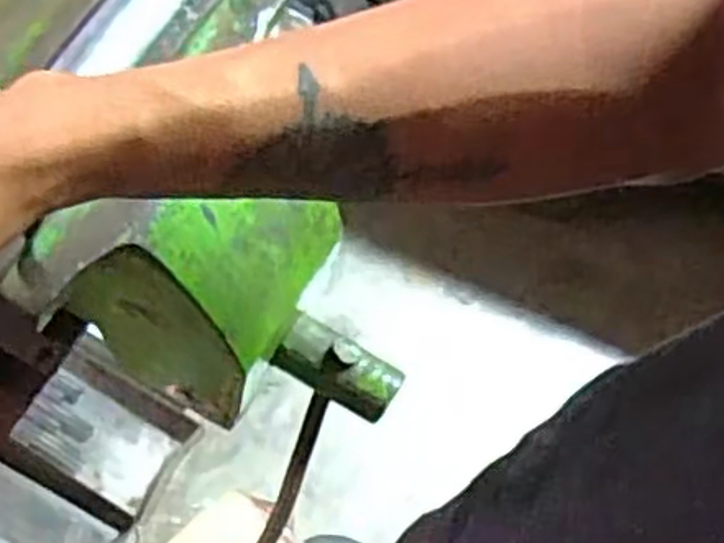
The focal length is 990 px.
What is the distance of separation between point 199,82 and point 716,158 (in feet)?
0.56

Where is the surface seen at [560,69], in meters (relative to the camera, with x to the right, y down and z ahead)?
(0.058, -0.060, 0.315)

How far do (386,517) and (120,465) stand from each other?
0.36m

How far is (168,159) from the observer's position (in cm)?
30.2

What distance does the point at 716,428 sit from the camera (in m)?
0.40

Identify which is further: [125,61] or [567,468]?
[567,468]

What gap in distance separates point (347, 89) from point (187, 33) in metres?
0.15

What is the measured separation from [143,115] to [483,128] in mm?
107

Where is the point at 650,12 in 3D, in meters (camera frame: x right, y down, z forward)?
(0.083, -0.075, 0.315)

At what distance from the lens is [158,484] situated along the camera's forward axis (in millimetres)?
1233

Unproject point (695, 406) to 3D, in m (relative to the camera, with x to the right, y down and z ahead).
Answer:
(0.132, 0.055, 0.413)

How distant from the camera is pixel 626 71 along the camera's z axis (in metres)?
0.32

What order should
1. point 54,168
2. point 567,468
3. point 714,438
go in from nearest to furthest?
point 54,168 < point 714,438 < point 567,468

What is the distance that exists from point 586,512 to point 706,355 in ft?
0.30

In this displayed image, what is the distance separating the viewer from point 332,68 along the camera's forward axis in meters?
0.31

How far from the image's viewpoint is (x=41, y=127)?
283mm

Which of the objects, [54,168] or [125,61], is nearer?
[54,168]

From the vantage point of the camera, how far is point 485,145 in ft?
1.08

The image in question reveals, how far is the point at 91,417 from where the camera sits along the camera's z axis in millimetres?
1264

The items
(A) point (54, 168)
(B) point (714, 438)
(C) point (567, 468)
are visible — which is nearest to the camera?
(A) point (54, 168)

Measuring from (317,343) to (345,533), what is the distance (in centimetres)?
83.4

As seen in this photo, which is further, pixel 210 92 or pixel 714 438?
pixel 714 438

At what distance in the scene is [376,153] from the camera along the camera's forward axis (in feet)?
1.06
